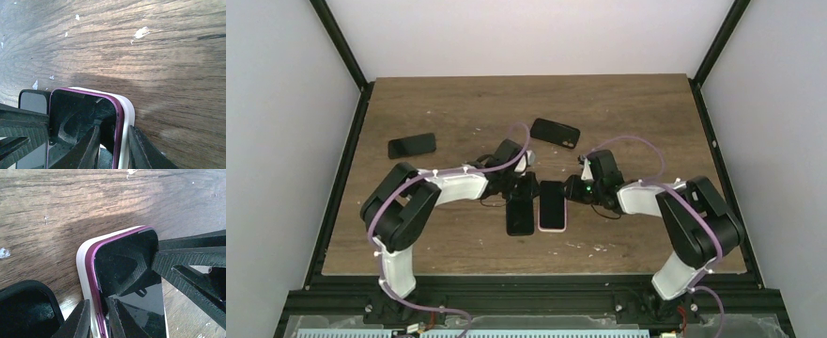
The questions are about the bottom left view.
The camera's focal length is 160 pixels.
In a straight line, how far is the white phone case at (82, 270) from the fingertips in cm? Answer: 2.6
